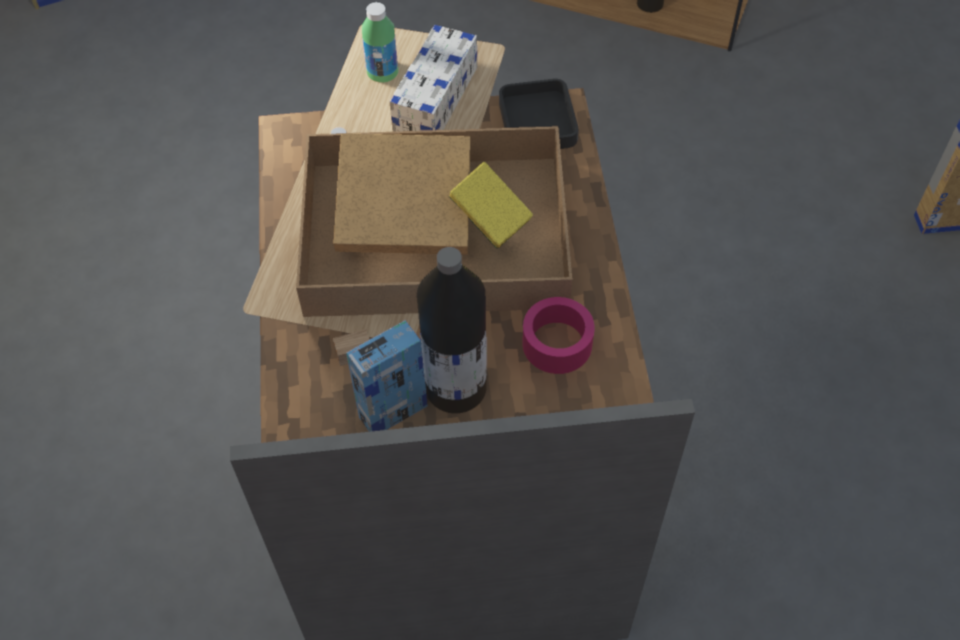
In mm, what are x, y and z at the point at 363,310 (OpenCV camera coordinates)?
(-174, -14, 1721)

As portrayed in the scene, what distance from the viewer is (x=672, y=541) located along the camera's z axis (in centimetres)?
226.8

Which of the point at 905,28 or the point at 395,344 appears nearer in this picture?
the point at 395,344

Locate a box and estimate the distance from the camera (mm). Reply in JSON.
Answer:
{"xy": [388, 377], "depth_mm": 1518}

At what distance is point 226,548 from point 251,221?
0.821 metres

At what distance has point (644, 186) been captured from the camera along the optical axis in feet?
9.098

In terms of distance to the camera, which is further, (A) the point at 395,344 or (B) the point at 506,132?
(B) the point at 506,132

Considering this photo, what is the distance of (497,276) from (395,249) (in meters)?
0.162

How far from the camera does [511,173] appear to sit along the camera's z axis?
73.98 inches

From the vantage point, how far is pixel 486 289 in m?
1.686

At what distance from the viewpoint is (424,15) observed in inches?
122.62

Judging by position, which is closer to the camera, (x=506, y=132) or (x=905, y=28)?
(x=506, y=132)

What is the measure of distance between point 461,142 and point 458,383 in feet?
1.366

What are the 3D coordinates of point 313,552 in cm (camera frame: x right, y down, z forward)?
(-24.1, 33.6, 166.9)

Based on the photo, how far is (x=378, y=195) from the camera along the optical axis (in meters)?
1.742

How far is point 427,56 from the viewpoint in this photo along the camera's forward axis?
1932mm

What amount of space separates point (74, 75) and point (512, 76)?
3.736 ft

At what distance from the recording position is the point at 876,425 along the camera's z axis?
2.406m

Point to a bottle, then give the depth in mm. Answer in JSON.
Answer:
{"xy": [379, 45], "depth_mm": 1930}
